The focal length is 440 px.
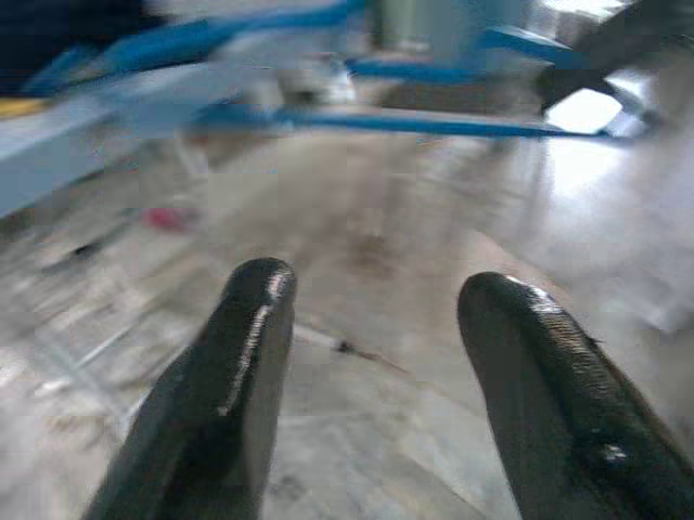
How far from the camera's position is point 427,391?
906 mm

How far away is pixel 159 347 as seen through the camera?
111.3cm

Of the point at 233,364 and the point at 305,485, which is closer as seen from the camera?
the point at 233,364

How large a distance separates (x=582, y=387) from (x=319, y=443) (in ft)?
2.897

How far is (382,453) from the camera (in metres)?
0.839

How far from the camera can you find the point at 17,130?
34.8cm

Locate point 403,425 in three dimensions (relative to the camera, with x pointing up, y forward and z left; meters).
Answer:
(-0.330, 0.868, -0.102)

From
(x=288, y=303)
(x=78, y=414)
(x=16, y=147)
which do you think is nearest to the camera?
(x=288, y=303)

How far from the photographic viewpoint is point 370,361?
0.972m

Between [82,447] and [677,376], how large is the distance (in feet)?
4.020

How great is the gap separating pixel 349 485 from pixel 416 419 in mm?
177

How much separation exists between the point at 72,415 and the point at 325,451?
61.4 cm

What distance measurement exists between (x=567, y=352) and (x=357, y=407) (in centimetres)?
88.6

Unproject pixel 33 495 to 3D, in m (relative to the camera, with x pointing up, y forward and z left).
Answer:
(-0.479, 0.886, 0.642)

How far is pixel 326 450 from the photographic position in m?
0.857

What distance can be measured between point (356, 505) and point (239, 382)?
2.778ft

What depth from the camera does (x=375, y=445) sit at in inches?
33.43

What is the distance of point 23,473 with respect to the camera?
0.925 meters

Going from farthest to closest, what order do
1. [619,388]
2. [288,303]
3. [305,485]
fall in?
[305,485]
[288,303]
[619,388]

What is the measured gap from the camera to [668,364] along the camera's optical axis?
2.860 feet

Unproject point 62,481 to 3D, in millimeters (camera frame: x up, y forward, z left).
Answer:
(-456, 894, 590)

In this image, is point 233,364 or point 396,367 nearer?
point 233,364

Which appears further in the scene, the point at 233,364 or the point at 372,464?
the point at 372,464
